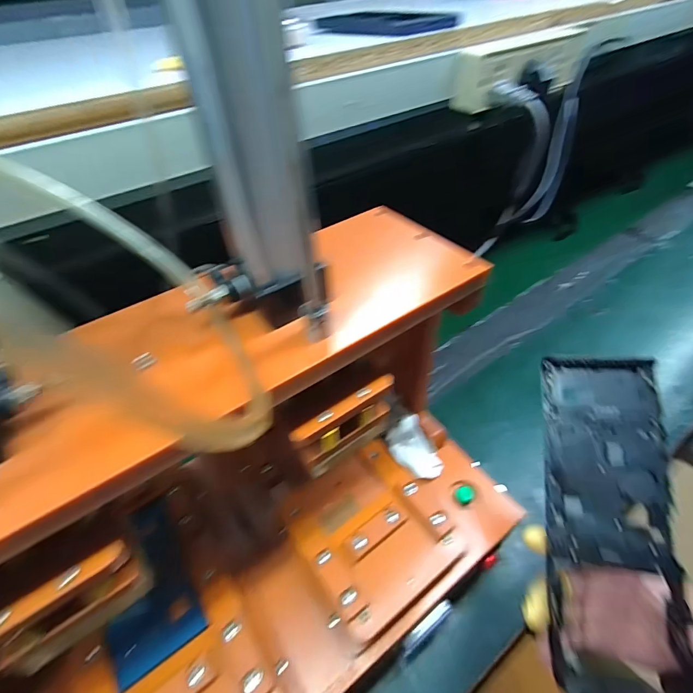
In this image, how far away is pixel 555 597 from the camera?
0.275 m

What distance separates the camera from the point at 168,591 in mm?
322

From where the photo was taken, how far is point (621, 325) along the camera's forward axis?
2.596ft

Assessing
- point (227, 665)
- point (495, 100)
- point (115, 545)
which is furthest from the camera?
point (495, 100)

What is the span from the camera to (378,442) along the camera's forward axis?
1.338ft

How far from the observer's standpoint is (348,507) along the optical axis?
13.86 inches

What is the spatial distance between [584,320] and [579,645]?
25.17 inches

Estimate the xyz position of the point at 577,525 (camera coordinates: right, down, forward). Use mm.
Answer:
(168, 130, 280)

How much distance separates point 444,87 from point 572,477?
38.4 centimetres

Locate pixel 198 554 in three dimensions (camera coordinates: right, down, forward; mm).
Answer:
(-129, 182, 336)

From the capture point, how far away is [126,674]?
11.14 inches

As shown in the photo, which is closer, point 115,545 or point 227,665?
point 115,545

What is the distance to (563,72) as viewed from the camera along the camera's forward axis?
0.448m

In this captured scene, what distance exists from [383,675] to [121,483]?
373 millimetres

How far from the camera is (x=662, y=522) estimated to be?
26.5cm

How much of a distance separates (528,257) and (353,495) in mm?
893

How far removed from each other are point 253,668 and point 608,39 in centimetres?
76.4

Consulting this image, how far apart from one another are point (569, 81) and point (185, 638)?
2.256 ft

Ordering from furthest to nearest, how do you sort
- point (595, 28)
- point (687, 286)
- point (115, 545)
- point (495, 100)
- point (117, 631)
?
point (687, 286) → point (595, 28) → point (495, 100) → point (117, 631) → point (115, 545)

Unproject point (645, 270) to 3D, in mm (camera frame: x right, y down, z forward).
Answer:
(675, -172, 868)

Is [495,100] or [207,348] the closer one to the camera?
[207,348]

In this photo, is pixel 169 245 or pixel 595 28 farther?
pixel 595 28

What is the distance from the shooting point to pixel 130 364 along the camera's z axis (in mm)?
212
